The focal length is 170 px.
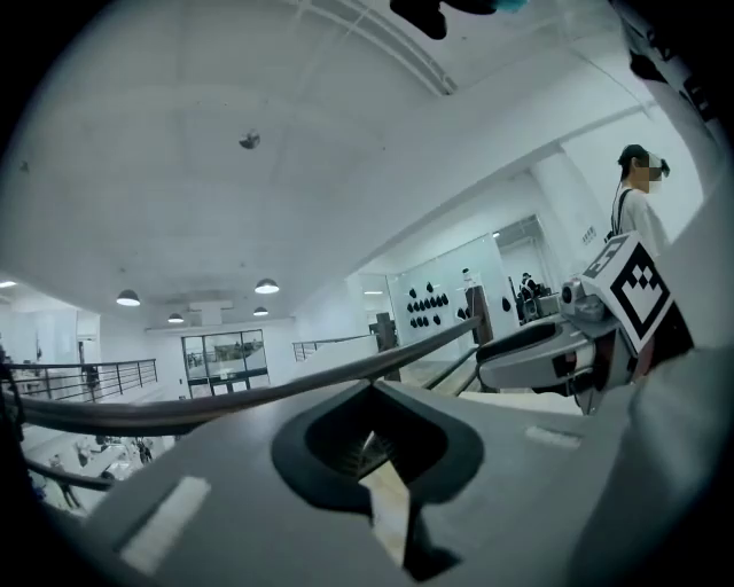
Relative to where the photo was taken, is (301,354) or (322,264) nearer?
(322,264)

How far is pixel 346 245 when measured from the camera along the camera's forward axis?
287.8 cm

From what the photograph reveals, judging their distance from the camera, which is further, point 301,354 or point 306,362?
point 301,354

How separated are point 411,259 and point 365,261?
6.168 ft

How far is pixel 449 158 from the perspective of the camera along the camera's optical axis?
1.482m

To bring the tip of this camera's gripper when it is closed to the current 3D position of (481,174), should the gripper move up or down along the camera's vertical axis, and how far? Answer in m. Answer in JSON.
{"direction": "up", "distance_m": 1.208}

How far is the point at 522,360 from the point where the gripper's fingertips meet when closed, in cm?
12.2

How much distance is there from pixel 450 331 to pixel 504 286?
267.0 cm

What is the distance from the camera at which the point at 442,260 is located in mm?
3689

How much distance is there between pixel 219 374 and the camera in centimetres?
421.6

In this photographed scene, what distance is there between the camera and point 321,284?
3.749 metres

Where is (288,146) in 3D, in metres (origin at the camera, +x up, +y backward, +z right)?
(2.026, -1.771, -1.091)

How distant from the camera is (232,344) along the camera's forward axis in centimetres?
472.5

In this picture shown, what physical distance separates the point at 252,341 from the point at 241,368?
100.1 cm

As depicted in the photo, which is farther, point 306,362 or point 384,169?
point 384,169

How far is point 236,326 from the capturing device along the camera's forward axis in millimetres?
4995

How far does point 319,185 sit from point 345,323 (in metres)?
2.715

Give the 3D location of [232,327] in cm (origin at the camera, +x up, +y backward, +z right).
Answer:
(-106.3, -489.0, -461.9)

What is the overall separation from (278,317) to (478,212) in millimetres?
6532

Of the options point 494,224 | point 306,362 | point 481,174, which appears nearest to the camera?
point 481,174

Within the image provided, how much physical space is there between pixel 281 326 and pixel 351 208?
4.850 meters

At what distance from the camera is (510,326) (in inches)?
100.54

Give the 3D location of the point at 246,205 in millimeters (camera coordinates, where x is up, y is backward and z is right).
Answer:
(1536, -2378, -2096)

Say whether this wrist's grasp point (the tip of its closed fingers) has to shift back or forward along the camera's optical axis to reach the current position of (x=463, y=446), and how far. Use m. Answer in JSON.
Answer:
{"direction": "back", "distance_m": 0.068}

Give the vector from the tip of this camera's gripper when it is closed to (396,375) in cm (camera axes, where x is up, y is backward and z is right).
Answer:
(-109.4, -223.1, 37.8)

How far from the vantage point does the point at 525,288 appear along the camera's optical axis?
122.67 inches

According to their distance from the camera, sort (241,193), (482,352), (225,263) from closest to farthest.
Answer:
(482,352) < (241,193) < (225,263)
